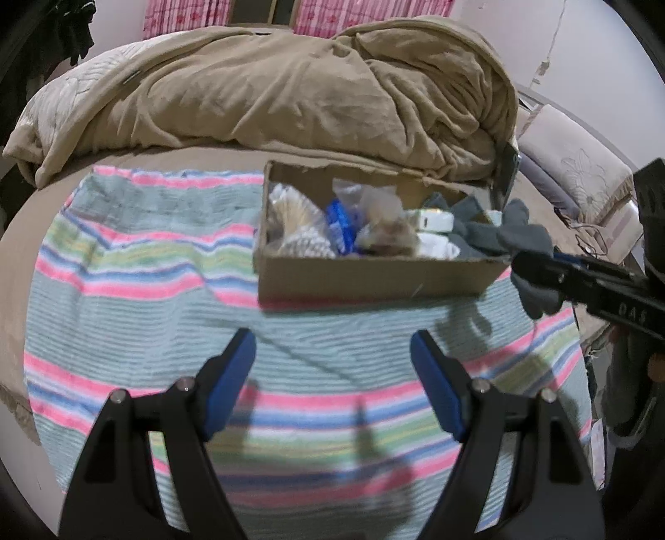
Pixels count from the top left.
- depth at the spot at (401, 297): 236 mm
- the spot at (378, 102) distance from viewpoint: 407 mm
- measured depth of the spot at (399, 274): 199 mm
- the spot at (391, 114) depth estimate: 422 mm
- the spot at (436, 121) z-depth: 457 mm
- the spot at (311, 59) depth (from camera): 416 mm
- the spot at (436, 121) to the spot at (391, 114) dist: 121 mm
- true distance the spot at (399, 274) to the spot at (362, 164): 337 mm
